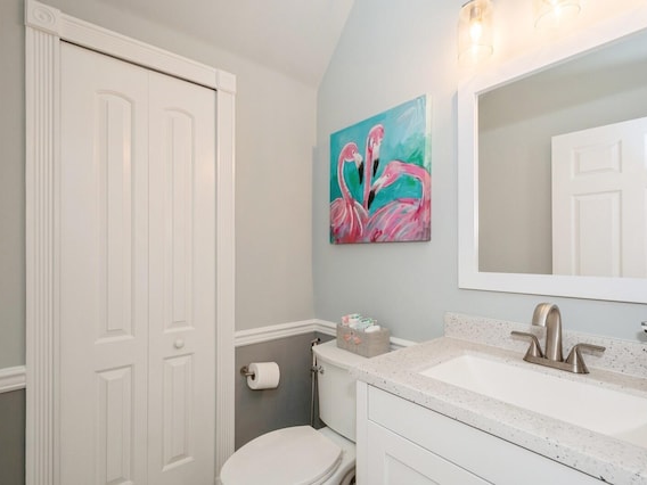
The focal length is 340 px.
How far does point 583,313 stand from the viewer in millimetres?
975

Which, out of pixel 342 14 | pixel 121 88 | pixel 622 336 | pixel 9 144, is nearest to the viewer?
pixel 622 336

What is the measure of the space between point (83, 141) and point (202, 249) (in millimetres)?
592

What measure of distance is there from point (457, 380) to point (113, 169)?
4.70 feet

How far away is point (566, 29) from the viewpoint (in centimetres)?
101

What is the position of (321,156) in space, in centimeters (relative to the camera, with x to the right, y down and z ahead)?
(-1, -48, 191)

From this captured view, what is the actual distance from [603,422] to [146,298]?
1.50 metres

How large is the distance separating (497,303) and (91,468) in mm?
1571

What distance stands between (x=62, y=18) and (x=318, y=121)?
1.17m

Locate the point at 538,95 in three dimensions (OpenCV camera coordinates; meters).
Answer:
(0.70, -0.48, 1.11)

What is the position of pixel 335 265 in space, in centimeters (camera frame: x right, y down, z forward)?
(6, 12, 180)

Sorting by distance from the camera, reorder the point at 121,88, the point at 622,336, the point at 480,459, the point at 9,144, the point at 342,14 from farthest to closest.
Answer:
the point at 342,14
the point at 121,88
the point at 9,144
the point at 622,336
the point at 480,459

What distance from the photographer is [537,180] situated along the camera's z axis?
111cm

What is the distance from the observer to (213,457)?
5.01ft

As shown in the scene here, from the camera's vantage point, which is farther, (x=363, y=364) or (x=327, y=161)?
(x=327, y=161)

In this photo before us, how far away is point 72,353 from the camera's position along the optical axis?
121 centimetres

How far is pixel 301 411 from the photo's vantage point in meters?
1.85

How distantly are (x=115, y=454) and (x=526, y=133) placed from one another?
6.21 feet

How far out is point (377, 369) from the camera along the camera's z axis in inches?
37.1

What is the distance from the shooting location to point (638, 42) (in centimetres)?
91

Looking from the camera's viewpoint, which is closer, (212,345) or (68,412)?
(68,412)

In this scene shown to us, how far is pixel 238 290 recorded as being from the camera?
5.42ft

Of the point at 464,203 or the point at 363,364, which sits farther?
the point at 464,203
